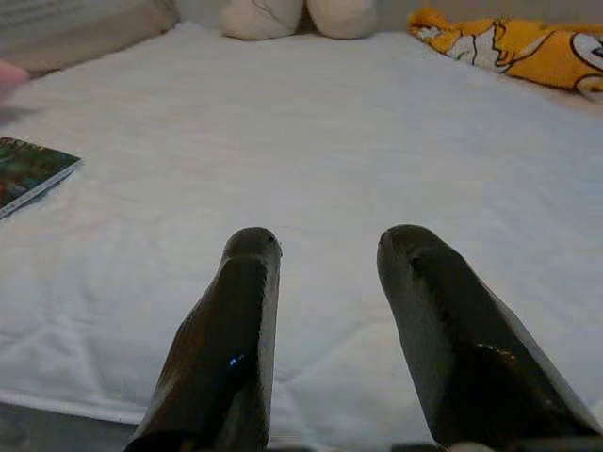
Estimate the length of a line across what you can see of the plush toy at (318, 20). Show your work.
Physical size ≈ 45.1 cm
Endpoints: (220, 20), (377, 20)
Size in the image = 377 − 220 = 157 px
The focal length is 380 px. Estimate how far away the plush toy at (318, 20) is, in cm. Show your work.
Distance from the camera = focal length × physical size ÷ size in the image = 380 × 45.1 ÷ 157 = 109.2 cm
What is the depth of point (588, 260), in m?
0.340
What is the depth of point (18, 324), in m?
0.319
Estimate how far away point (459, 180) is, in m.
0.451
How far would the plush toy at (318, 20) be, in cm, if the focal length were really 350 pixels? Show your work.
Distance from the camera = focal length × physical size ÷ size in the image = 350 × 45.1 ÷ 157 = 100.5 cm
